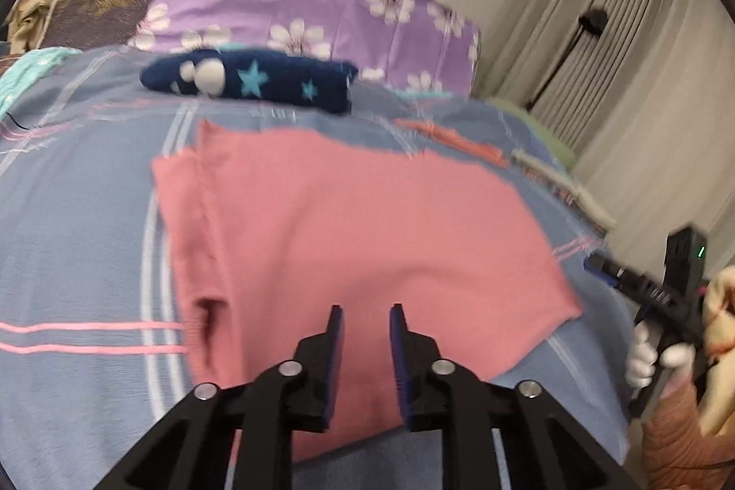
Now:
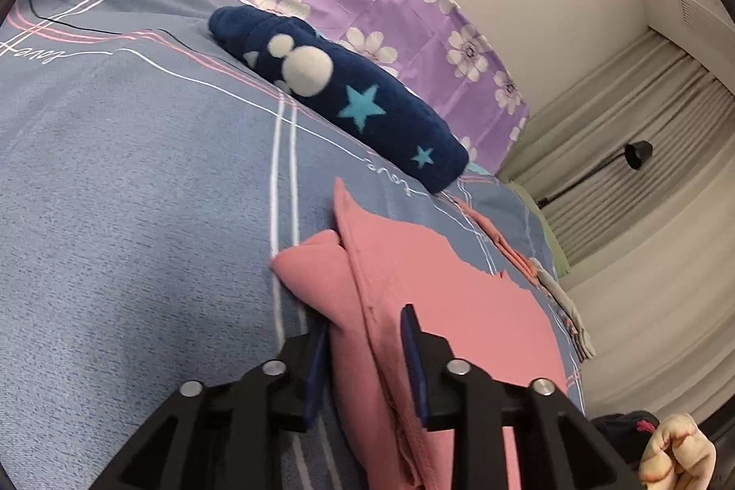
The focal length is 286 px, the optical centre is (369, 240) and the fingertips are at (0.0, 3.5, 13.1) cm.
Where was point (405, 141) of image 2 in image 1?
[294, 86]
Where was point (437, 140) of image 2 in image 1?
[314, 73]
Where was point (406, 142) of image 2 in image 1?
[295, 86]
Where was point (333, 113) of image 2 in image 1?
[239, 94]
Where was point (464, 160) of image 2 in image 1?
[343, 77]
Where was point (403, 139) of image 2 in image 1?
[292, 85]
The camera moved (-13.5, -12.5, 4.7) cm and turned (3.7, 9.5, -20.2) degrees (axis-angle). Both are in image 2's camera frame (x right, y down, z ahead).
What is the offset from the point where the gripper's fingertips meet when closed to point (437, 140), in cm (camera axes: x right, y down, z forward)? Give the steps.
Same point in image 1: (314, 73)
Lens distortion: large, but it has little effect on this depth
With the camera's turn undone = (314, 73) rotated by (-3.7, -9.5, 20.2) degrees = (326, 76)
Shift in x = 326 - 437 = -111 px
Pixels from centre = 326 - 369 = -43 px
Depth = (focal length * move right - pixels from centre * move ahead) / shift = (286 * (-13.5) - (-43) * 4.7) / (-111) = (-3861 - (-202.1)) / (-111) = -3658.9 / (-111) = 33.0 cm
Right of the camera ~ 8.4 cm
Down from the camera ~ -12.4 cm
Offset = (right, down, depth) - fingertips = (8.4, -12.4, 33.0) - (0.0, 3.5, 13.1) = (8.4, -15.9, 19.9) cm
Would closing now pinch that exact spot? no
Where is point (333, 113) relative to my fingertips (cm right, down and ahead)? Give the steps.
Same point in image 1: (239, 94)
Lens distortion: too large to triangulate
Depth by eye ~ 30.8 cm
Right of the camera ~ -4.1 cm
Down from the camera ~ -14.8 cm
Offset = (right, down, depth) - fingertips = (-4.1, -14.8, 30.8) - (0.0, 3.5, 13.1) = (-4.1, -18.3, 17.7) cm
Would closing now pinch that exact spot? no
